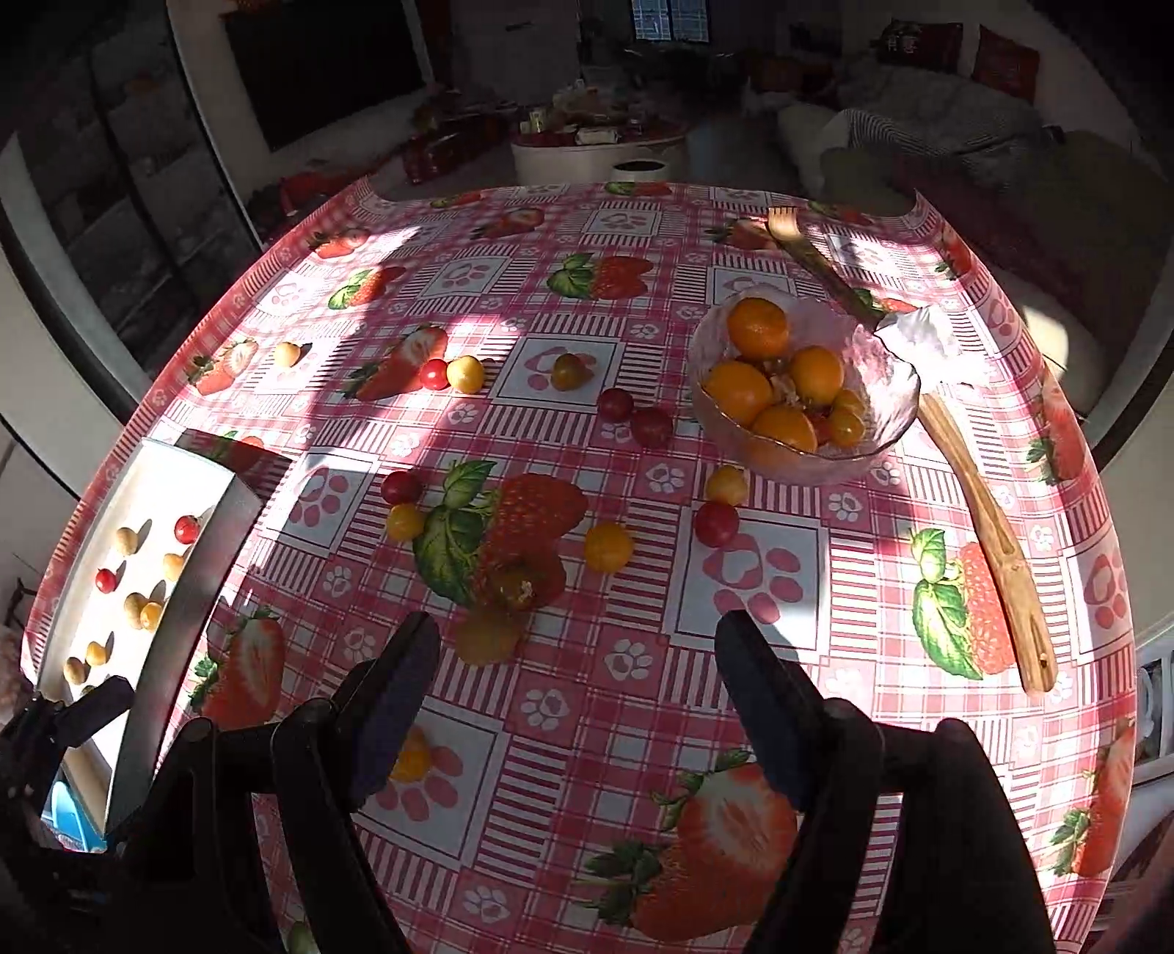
Query: On a slide of this picture viewed from its printed side, which way from the brown fruit near (x=486, y=637) is the orange fruit near (x=739, y=389), left or right? Format: JSON
Result: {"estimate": "right"}
Query: For a person standing opposite the camera and facing it, which side of the brown fruit near (x=486, y=637) is the orange fruit near (x=739, y=389) on from their point of view, right or left? Format: JSON
Result: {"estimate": "left"}
Query: Sorting by position in the frame with the lowest in the image listed first, which of the brown fruit near (x=486, y=637) or the orange fruit near (x=739, y=389) comes first? Format: JSON
Result: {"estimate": "the brown fruit"}
